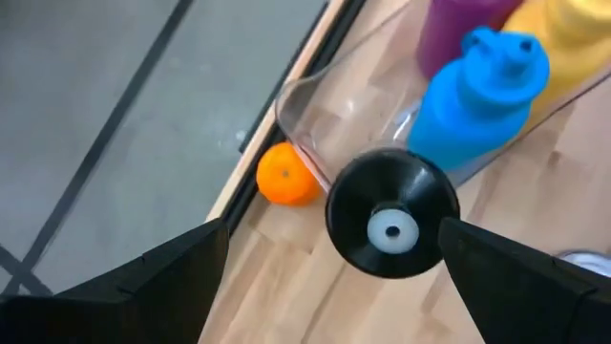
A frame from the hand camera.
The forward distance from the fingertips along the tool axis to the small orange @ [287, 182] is 21 centimeters.
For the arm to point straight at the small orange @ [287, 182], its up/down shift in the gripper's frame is 6 centimeters down.
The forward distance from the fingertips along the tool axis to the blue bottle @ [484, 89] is 9 centimeters.
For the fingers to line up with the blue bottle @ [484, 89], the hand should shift 9 centimeters right.
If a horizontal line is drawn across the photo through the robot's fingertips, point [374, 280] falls below it.
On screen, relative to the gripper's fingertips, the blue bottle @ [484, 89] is higher.
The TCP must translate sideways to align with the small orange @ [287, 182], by 3 centimeters left.
